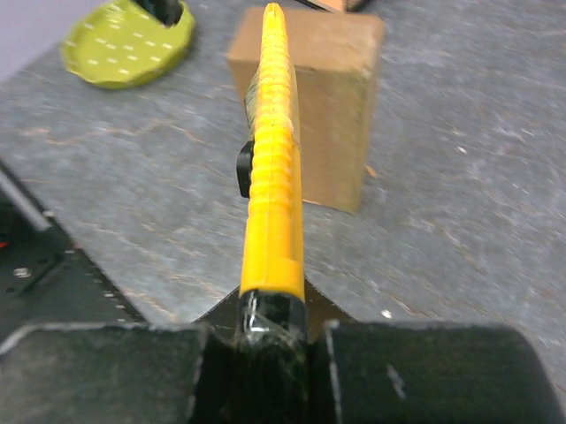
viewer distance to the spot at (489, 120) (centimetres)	39.3
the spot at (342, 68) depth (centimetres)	20.6
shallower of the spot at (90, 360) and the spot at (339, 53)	spot at (90, 360)
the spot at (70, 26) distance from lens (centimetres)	62.4
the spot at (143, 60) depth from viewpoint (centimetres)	49.5
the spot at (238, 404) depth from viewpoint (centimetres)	5.7
